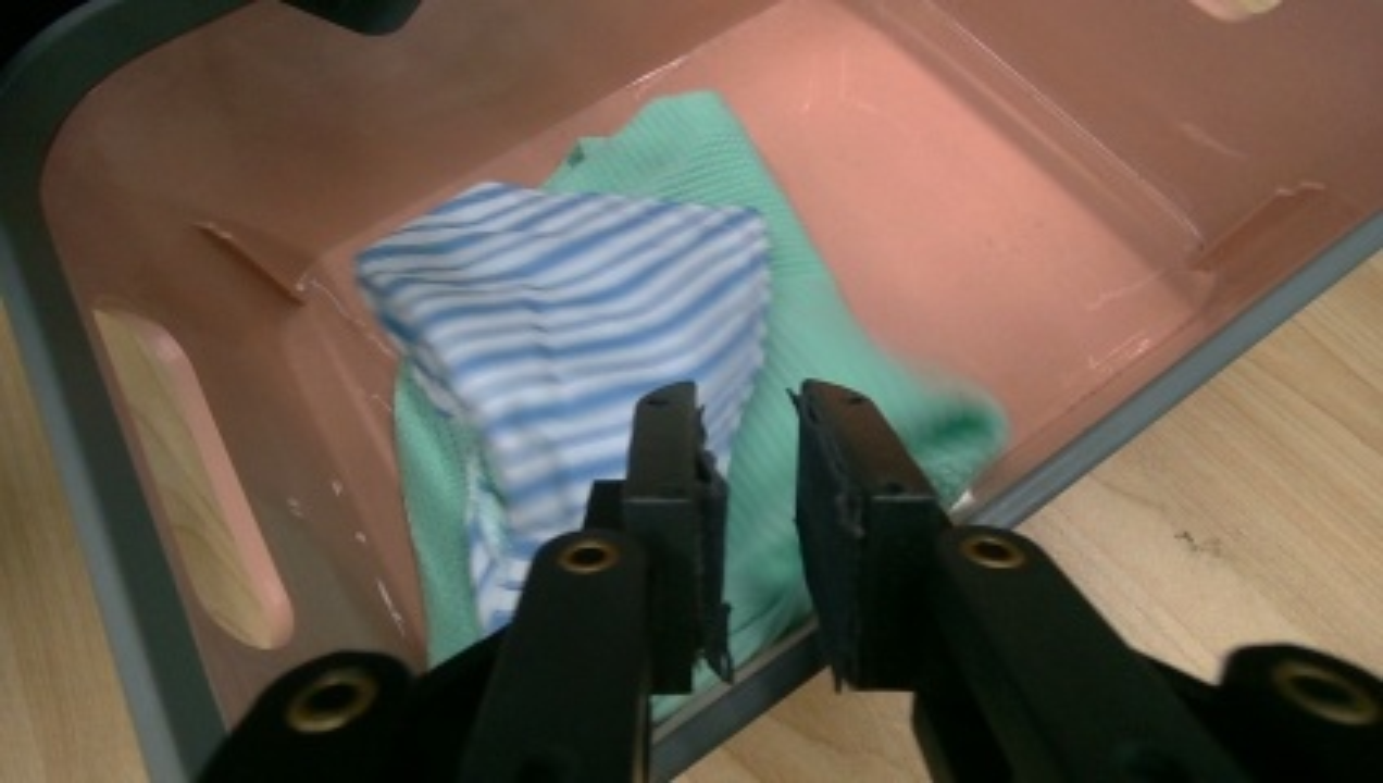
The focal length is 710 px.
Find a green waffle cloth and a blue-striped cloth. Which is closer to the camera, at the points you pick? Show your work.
Green waffle cloth: at (680, 154), depth ≈ 20.1 cm
Blue-striped cloth: at (559, 301), depth ≈ 17.4 cm
Compare the depths: 17.4 < 20.1
Closer to the camera: blue-striped cloth
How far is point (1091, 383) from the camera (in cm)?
19.4
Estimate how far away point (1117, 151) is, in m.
0.22
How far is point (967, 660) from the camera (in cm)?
6.2
